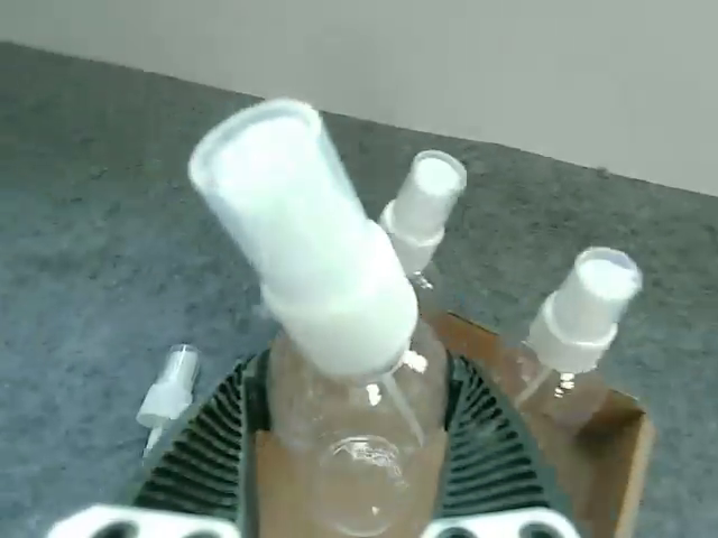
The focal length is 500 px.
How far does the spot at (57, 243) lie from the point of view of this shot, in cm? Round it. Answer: 33 centimetres.
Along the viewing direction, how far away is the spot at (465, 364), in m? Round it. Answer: 0.12 metres.
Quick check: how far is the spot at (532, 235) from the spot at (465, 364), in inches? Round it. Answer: 9 inches.
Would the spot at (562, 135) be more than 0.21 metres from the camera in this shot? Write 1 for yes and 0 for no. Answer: 1
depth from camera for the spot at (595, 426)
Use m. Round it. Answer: 0.24 metres.
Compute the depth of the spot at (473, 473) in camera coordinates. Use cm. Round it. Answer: 9 centimetres.
